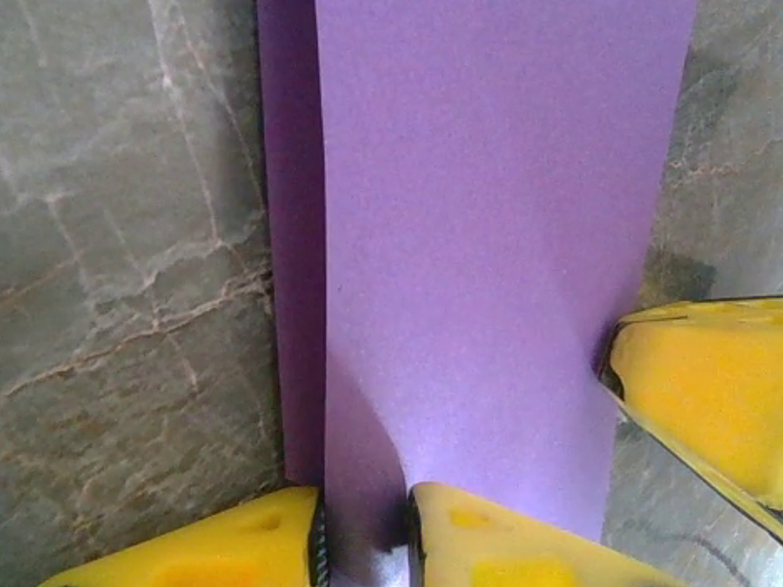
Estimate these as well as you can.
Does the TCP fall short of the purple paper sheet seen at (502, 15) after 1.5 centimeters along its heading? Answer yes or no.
Yes.
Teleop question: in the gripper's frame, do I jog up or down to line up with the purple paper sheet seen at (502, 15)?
Up.
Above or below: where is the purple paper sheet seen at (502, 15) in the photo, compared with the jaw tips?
Above.
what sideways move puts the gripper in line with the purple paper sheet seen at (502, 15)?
0.018 meters right.
